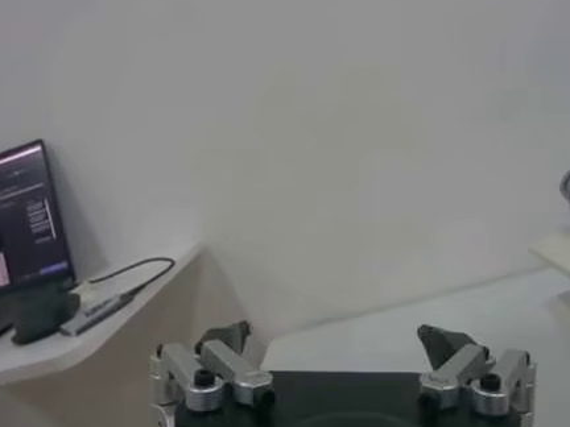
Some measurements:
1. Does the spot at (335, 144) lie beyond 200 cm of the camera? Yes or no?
no
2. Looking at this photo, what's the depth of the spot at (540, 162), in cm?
Maybe 63.2 cm.
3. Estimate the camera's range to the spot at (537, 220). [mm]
It's roughly 649 mm from the lens.
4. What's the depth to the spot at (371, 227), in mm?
Approximately 701 mm.
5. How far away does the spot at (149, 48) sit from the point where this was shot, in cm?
Depth: 70.7 cm.
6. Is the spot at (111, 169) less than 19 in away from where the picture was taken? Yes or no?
no
